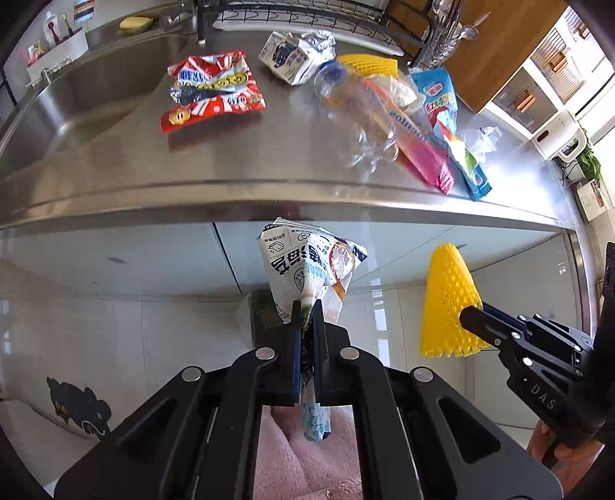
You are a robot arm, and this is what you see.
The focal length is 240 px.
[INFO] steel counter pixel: (230,169)
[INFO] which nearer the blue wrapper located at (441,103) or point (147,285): blue wrapper located at (441,103)
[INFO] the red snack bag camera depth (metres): 0.20
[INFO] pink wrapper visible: 1.
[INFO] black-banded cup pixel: Not visible.
